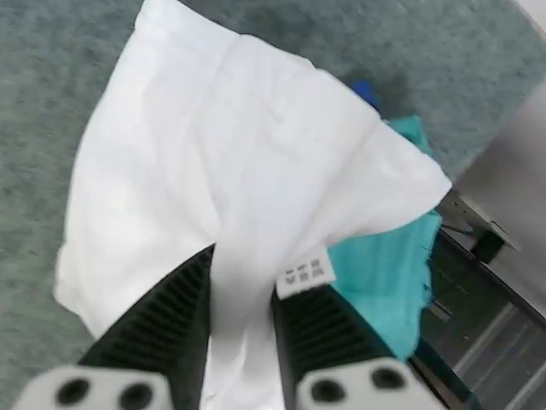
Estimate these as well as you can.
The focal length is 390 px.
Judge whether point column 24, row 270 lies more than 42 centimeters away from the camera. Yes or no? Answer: No.
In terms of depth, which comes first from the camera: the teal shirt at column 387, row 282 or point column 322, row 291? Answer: point column 322, row 291
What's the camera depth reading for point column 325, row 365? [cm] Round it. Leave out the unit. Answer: 8
